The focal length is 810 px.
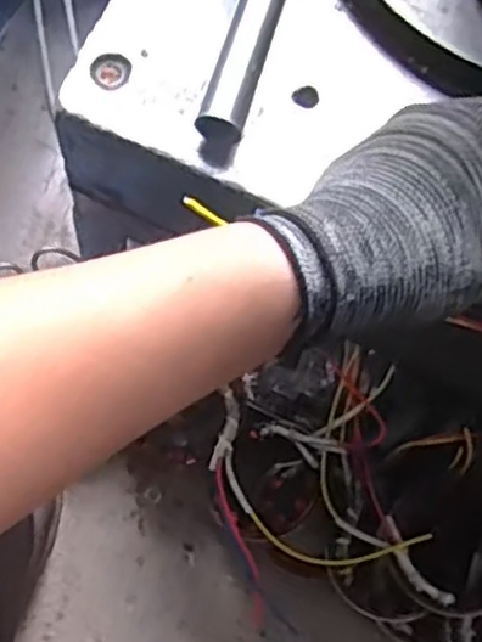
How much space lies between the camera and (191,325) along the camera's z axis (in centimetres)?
28.7

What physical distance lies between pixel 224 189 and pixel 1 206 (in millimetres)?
547

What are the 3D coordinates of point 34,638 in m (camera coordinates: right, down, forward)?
(-0.197, 0.305, 0.749)

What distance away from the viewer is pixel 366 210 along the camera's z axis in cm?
31.3

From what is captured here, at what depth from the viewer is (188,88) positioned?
0.427 metres

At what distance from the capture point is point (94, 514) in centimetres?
79.3

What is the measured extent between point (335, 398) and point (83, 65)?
1.351 ft

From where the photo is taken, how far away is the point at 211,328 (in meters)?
0.290

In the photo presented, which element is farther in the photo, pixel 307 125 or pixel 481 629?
pixel 481 629

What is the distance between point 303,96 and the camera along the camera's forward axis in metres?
0.433

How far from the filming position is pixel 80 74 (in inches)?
16.69

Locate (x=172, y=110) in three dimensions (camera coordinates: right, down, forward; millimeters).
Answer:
(-36, -108, 422)

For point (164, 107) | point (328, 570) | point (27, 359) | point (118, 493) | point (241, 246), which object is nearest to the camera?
point (27, 359)

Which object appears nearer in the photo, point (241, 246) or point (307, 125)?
point (241, 246)

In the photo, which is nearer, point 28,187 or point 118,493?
point 118,493

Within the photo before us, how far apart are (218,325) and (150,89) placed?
0.185 meters

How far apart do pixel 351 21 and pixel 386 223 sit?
0.186 metres

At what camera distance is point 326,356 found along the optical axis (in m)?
0.738

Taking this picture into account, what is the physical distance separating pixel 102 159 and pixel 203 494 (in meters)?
0.447

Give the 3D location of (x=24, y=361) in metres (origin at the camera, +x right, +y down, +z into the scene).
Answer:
(-0.072, 0.014, 0.265)

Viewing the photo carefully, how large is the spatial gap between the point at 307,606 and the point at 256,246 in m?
0.548

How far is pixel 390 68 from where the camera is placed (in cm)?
44.1

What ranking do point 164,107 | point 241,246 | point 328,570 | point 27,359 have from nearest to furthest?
point 27,359
point 241,246
point 164,107
point 328,570
